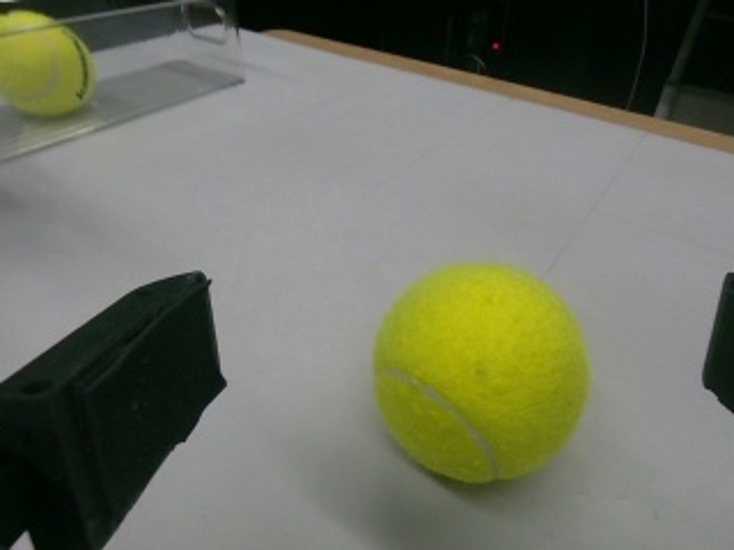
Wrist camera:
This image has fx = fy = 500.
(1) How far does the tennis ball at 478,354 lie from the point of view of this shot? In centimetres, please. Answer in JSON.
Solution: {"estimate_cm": 12.8}
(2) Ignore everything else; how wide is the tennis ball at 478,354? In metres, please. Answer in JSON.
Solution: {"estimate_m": 0.061}
